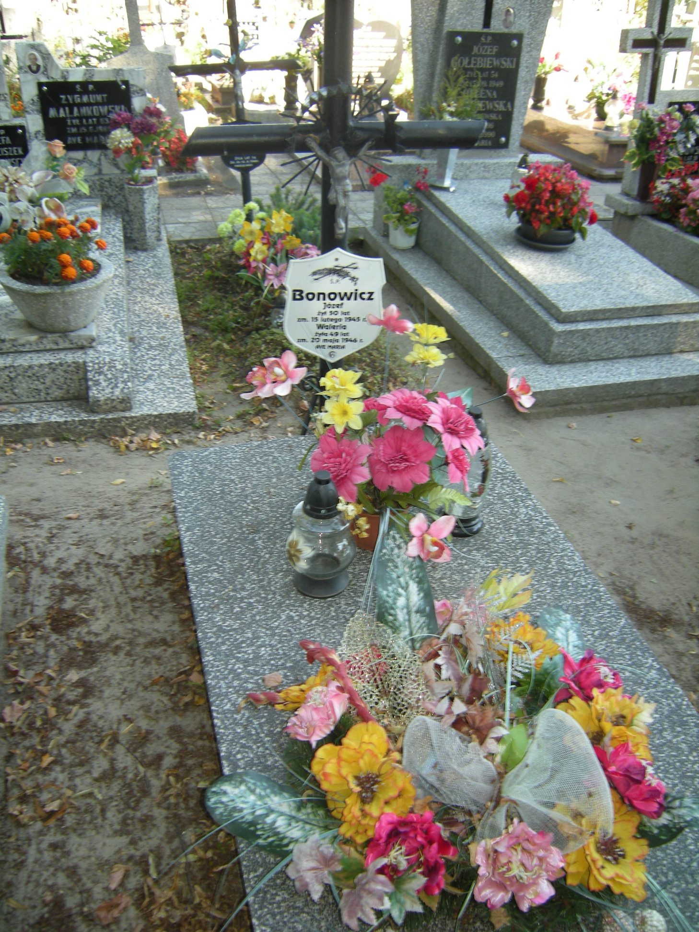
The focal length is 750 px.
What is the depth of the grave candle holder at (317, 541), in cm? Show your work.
Edges: (314, 473), (341, 591)
Real span ≈ 25.0 cm
Span in pixels = √((341 − 314)² + (591 − 473)²) = 121 px
Depth = focal length × real span ÷ span in pixels = 750 × 25.0 ÷ 121 = 155.0 cm
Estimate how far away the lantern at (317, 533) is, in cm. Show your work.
Edges: (314, 474), (342, 591)
Real span ≈ 24.9 cm
Span in pixels = √((342 − 314)² + (591 − 474)²) = 120 px
Depth = focal length × real span ÷ span in pixels = 750 × 24.9 ÷ 120 = 155.6 cm
